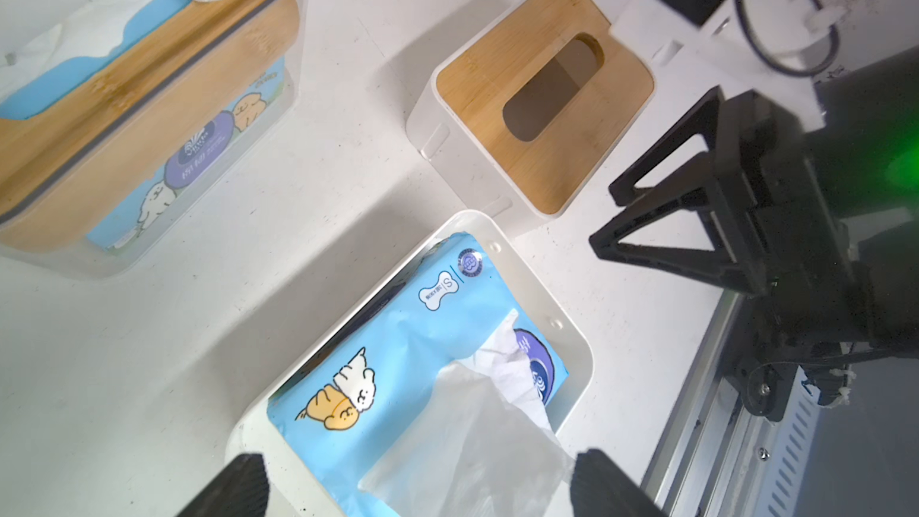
Can you see if the blue pack at (341, 410) is left of the fingertips? True or false? True
Would the hand remain short of the blue pack at (341, 410) following a 4 centimetres forward move along its axis? True or false? True
